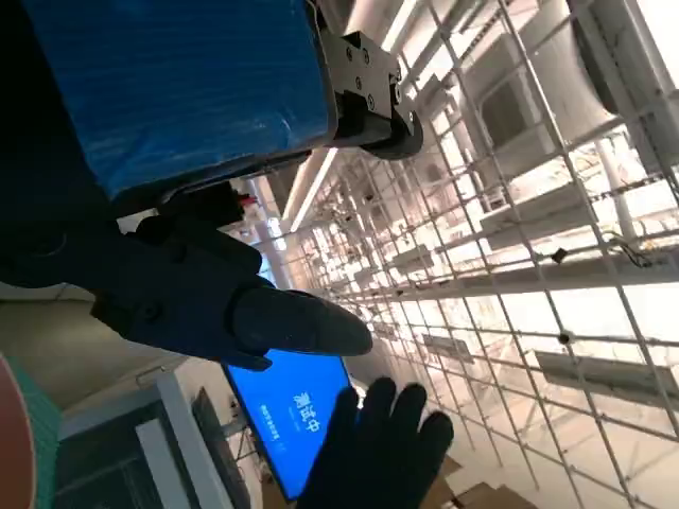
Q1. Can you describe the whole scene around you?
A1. The view is tilted, with a large blue-covered part and black mechanical pieces close to the camera on the left. A white wire grid runs along the right side in front of brightly lit pipes and equipment. Lower down there is a lit blue display with white writing, and a black hand or glove shape in front of it.

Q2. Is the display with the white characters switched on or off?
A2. Switched on

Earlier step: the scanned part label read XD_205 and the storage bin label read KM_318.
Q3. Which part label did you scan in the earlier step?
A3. The part label I scanned was XD_205.

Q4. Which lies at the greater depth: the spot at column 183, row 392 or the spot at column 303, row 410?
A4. The spot at column 303, row 410, by depth.

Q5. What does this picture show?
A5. It shows a tilted view of a bright indoor space with a white wire grid, a lit screen, and dark gripper parts and a black hand-like shape close to the camera.

